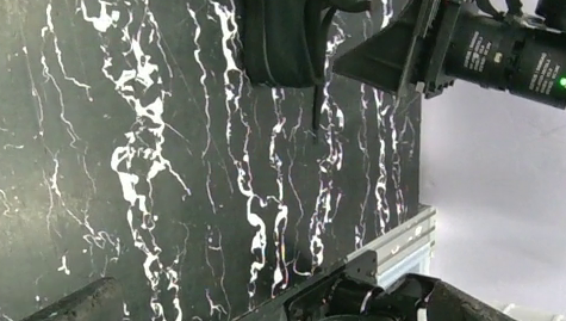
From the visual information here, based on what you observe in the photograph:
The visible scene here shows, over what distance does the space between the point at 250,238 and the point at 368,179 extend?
9.34 inches

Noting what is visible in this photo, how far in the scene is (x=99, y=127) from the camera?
418mm

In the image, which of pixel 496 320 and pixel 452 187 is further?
pixel 452 187

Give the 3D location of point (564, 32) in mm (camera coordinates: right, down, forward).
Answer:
(213, -96, 400)

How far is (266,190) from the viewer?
57.5 cm

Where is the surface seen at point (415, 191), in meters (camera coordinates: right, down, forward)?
(0.216, 0.052, 0.844)

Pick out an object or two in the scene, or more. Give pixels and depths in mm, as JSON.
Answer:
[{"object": "shoe", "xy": [279, 6], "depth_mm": 500}]

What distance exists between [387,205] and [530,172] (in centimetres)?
21.6

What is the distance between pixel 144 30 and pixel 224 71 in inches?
3.75

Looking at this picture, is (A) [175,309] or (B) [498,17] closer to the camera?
(B) [498,17]

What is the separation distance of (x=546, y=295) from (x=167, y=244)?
2.050 feet

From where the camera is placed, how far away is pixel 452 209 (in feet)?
2.847

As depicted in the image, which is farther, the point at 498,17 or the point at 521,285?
the point at 521,285

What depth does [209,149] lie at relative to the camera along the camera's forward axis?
506mm

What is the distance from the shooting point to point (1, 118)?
0.362 metres

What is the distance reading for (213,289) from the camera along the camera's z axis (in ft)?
1.743

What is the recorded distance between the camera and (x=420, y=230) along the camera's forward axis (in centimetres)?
87.4

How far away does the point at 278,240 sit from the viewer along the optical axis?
0.599 metres
